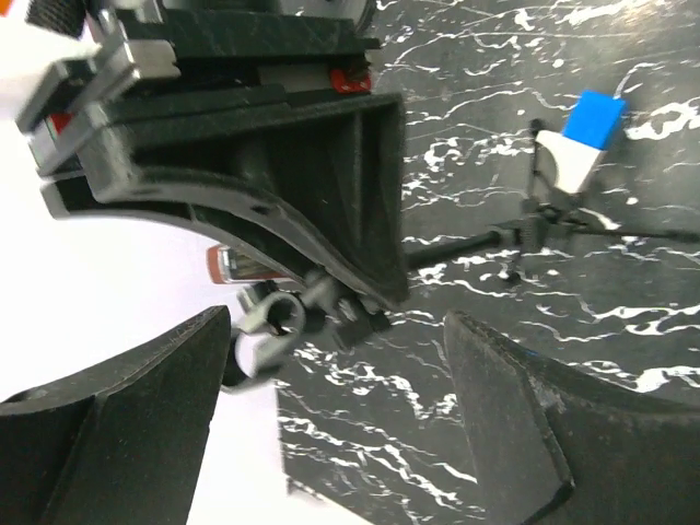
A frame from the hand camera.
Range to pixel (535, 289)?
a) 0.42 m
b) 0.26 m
a)
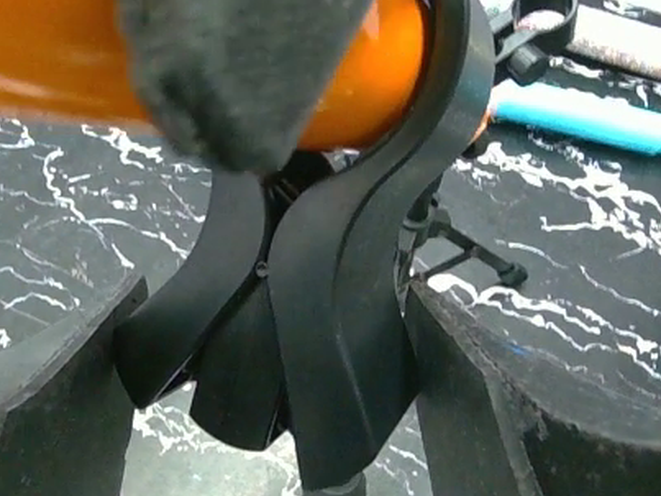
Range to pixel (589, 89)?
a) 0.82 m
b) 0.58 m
b)
